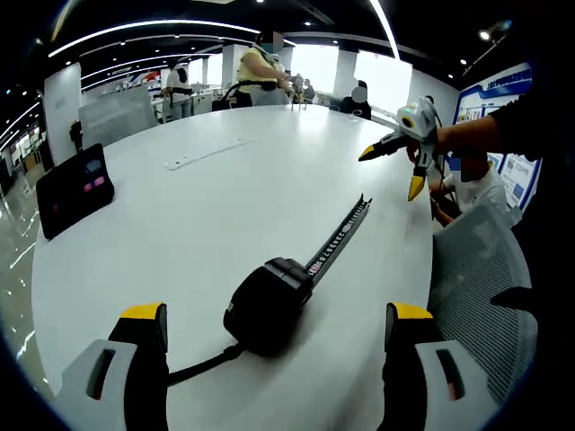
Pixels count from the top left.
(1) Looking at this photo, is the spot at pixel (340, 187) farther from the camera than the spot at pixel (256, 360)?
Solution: yes
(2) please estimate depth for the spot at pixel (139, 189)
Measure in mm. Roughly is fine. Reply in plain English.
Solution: The distance between the lens and the spot at pixel (139, 189) is 340 mm.
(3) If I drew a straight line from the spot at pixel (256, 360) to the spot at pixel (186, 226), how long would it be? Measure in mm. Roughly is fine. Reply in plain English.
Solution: The distance of the spot at pixel (256, 360) from the spot at pixel (186, 226) is about 223 mm.
